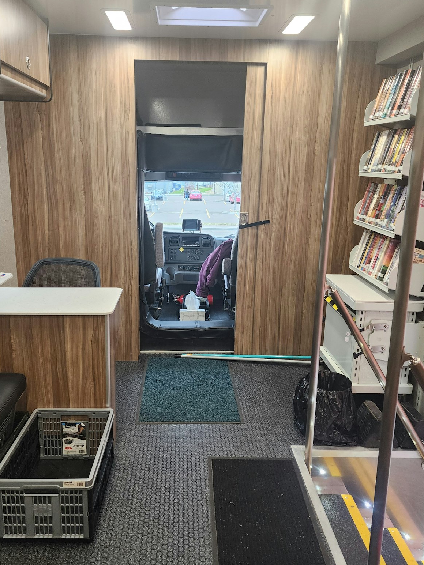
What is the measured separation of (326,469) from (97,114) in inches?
114

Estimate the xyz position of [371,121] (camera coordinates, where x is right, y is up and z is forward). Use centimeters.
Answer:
(112, 113, 321)

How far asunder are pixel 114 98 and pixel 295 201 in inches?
64.0

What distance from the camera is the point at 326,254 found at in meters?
2.13

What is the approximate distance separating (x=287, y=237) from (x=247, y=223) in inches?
13.8

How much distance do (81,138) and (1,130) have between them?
0.58 m

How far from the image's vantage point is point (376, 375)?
183 cm

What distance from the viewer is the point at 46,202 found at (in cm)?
355

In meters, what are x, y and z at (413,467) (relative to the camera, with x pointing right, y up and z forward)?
(1.17, -1.08, 2.74)

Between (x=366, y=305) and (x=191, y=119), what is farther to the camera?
(x=191, y=119)

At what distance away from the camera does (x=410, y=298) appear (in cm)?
296

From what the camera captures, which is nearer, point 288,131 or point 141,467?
point 141,467

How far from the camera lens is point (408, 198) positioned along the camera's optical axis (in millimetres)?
1348

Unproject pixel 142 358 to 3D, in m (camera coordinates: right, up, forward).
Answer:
(-0.60, -0.65, 3.91)

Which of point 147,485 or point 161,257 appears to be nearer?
point 147,485

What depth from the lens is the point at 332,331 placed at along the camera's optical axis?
11.4 ft

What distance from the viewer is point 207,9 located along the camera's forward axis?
279 centimetres

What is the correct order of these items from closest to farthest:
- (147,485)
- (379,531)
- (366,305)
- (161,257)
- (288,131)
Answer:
(379,531), (147,485), (366,305), (288,131), (161,257)

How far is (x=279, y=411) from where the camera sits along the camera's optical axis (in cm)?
314

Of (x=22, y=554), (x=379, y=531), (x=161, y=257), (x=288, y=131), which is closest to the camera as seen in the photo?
(x=379, y=531)

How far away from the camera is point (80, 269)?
115 inches

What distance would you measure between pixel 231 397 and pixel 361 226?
1622 mm

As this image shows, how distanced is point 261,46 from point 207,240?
6.95ft
